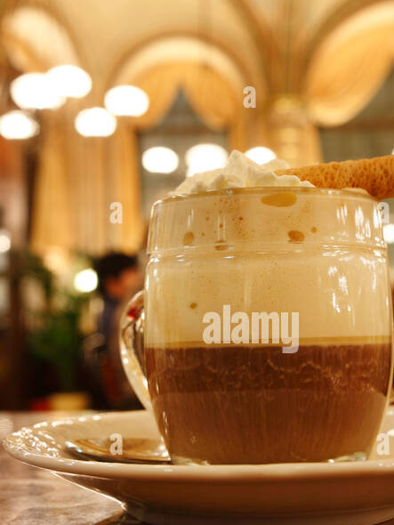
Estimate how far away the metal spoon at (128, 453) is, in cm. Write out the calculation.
Edge pixels: (66, 449), (167, 452)
Actual size across the line of sight ~ 8.9 cm
Size in pixels = sqrt((167 - 66)**2 + (452 - 449)**2) = 101 px
Focal length ~ 850 px
Depth = focal length * actual size / size in pixels = 850 * 8.9 / 101 = 74.9 cm
